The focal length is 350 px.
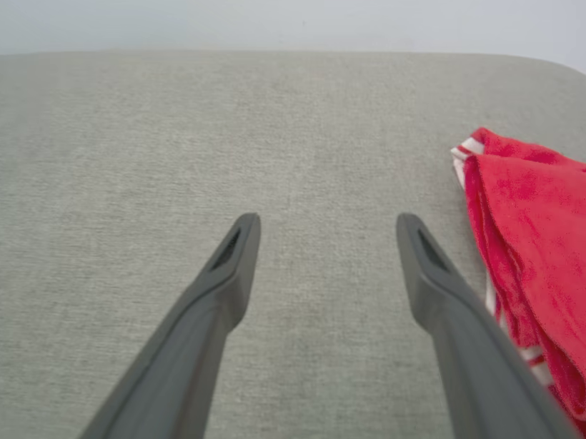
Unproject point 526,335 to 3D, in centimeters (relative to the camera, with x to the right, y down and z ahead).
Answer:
(10.8, 5.4, 15.5)

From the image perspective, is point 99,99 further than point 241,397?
Yes

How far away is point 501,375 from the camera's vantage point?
0.061 m

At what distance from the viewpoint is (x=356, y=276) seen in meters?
0.193

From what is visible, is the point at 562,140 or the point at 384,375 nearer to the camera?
the point at 384,375

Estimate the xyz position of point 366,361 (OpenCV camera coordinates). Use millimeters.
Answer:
(35, 68, 168)

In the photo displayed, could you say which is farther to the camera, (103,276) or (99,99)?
(99,99)

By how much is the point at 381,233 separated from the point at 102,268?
16.0 centimetres

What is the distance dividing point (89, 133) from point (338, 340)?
9.69 inches

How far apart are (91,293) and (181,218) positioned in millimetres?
61

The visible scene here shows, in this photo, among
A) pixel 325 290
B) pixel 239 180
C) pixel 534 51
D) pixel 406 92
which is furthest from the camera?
pixel 534 51

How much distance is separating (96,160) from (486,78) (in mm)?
355

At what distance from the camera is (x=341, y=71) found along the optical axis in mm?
342

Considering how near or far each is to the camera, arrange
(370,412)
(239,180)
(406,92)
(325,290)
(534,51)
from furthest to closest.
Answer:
(534,51)
(406,92)
(239,180)
(325,290)
(370,412)

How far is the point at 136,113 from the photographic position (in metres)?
0.297

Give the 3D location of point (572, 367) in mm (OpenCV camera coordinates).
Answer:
(113, 60, 132)

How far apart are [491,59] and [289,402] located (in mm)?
395

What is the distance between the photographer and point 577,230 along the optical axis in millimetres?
168

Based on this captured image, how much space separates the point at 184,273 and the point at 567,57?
2.131ft

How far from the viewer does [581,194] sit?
7.14 inches

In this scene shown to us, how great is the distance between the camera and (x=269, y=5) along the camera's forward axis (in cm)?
50.2

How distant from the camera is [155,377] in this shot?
6.7 centimetres

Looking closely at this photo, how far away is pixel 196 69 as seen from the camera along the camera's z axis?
35.5 cm
